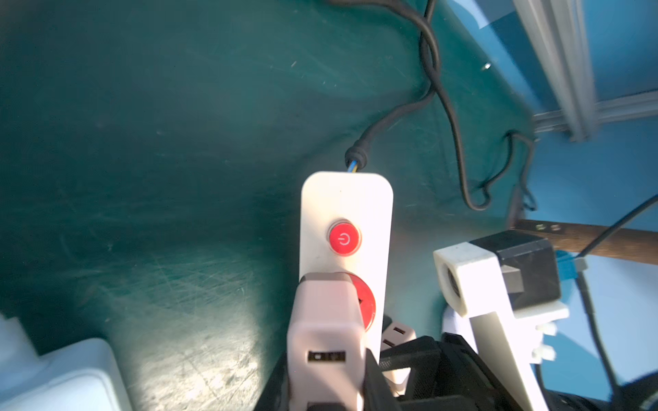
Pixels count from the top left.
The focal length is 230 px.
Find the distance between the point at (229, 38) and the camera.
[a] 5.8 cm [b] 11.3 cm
b
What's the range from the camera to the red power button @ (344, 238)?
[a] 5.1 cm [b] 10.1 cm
b
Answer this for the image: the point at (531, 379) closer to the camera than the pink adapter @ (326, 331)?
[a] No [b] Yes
a
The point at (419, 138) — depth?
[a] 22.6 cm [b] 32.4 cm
a
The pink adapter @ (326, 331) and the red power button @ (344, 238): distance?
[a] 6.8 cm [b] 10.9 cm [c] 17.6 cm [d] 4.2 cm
d
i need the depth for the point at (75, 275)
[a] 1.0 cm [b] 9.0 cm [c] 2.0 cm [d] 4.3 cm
b
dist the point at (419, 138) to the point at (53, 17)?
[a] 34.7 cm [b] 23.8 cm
b
